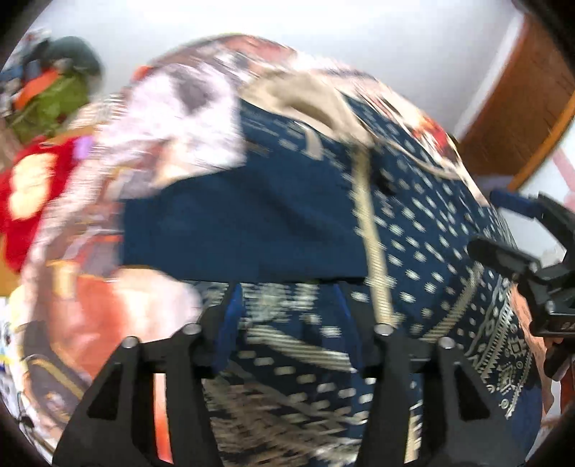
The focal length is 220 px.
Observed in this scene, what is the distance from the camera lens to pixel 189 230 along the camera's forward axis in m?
0.24

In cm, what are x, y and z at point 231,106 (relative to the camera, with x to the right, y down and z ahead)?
(-11.0, -23.8, 36.6)

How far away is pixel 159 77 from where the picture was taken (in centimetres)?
33.7

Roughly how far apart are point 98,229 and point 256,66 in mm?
457

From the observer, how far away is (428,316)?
188mm

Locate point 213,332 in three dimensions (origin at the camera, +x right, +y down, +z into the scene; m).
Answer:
(-0.029, 0.039, 0.076)

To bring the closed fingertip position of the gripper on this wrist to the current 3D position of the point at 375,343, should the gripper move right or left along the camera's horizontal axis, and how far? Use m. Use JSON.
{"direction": "right", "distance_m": 0.032}

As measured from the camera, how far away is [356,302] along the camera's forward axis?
0.10 m

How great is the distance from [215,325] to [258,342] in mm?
130

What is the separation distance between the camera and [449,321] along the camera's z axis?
18.3 centimetres

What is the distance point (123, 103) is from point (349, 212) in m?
0.54

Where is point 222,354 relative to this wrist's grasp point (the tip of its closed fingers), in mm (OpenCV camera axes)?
(-25, 13, -57)

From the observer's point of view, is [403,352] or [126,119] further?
[126,119]

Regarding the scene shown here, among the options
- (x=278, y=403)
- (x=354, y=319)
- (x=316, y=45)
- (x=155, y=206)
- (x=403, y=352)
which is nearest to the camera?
(x=403, y=352)

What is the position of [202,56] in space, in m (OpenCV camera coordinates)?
(-0.212, -0.433, 0.389)

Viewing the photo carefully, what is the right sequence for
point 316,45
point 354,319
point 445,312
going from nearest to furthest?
point 354,319 → point 445,312 → point 316,45

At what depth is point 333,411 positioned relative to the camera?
134 millimetres

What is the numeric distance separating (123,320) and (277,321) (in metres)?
0.16

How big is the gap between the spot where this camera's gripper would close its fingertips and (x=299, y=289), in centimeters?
8.6

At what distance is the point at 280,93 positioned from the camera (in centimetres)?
31.8

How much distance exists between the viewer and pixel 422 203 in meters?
0.26

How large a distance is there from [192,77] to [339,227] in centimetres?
43.6

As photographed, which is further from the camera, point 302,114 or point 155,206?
point 302,114

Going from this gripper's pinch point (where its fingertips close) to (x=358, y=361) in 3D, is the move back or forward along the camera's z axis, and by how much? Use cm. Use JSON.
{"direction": "back", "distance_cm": 6.2}

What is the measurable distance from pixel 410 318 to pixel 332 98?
0.941ft

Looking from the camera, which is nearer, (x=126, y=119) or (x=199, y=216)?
(x=199, y=216)

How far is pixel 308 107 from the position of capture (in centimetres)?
27.7
